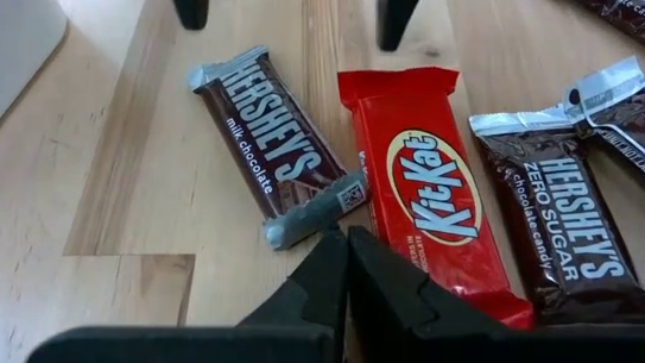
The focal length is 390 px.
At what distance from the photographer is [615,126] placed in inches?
4.38

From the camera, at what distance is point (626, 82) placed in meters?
0.115

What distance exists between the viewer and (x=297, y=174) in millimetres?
113

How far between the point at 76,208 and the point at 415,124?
108mm

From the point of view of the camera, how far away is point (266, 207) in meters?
0.110

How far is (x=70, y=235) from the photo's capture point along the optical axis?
11.5 centimetres

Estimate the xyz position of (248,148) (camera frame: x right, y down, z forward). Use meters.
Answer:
(-0.023, -0.010, 0.118)

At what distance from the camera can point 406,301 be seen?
66 mm

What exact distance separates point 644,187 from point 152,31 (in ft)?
0.567

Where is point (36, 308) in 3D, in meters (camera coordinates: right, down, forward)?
(-0.081, 0.036, 0.106)

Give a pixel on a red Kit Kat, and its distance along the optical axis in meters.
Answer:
(434, 204), 0.103 meters

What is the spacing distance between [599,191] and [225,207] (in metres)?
0.105

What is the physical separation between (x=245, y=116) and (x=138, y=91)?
45mm

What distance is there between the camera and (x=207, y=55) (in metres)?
0.142

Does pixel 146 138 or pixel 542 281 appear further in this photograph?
pixel 146 138

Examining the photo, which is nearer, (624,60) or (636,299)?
(636,299)

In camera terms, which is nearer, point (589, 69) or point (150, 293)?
point (150, 293)

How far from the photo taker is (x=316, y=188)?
0.110m
